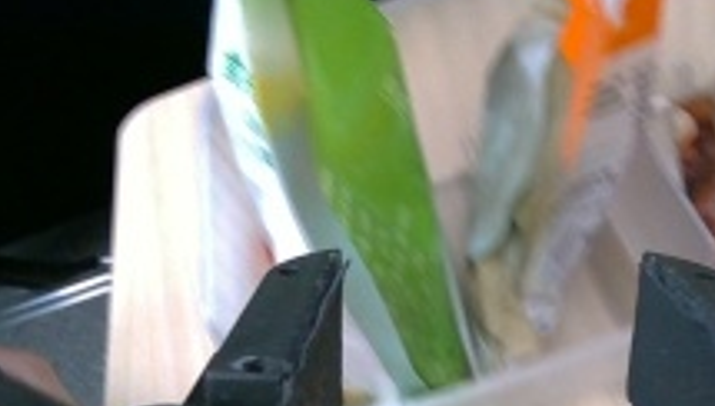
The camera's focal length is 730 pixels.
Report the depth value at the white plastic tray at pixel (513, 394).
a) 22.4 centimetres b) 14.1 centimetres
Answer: a
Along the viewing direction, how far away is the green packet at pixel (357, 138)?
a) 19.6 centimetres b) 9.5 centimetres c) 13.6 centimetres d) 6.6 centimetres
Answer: a
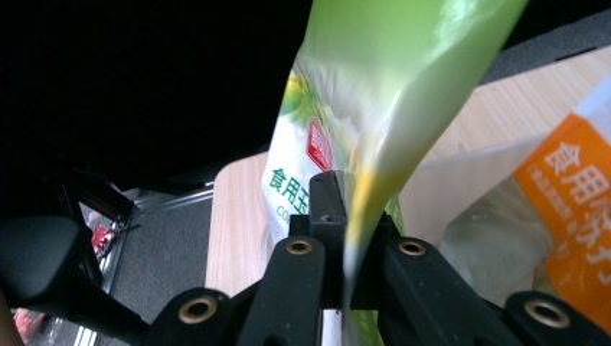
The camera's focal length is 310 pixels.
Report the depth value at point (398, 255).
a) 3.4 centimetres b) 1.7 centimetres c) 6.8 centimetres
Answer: c
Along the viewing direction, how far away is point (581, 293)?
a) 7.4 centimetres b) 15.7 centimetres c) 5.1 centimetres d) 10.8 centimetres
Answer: d
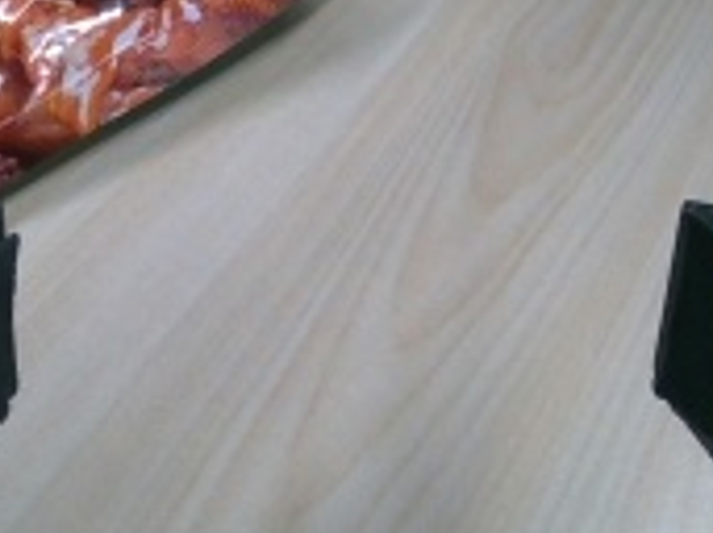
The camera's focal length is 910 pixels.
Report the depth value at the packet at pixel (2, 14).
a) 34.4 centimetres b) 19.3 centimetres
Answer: b
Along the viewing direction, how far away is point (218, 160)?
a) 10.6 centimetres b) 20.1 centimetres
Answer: b
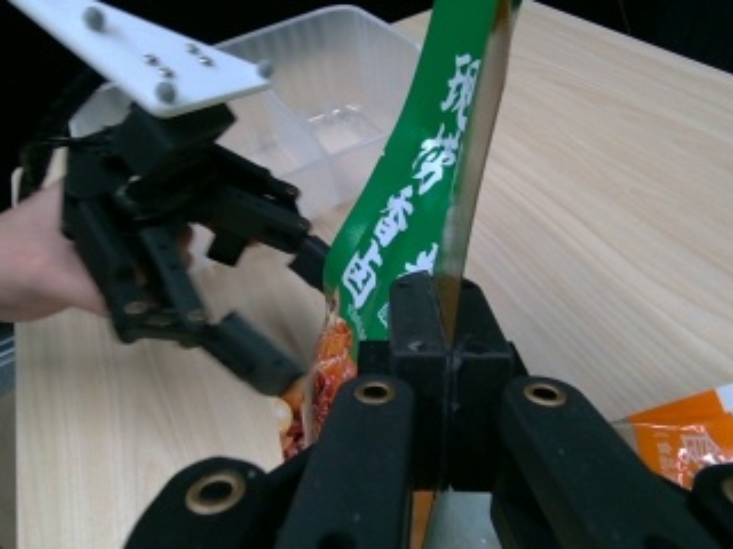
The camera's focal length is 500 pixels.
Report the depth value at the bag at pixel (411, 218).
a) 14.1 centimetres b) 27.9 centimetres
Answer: a
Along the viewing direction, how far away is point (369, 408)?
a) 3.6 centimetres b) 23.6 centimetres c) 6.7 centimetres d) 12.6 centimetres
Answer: c
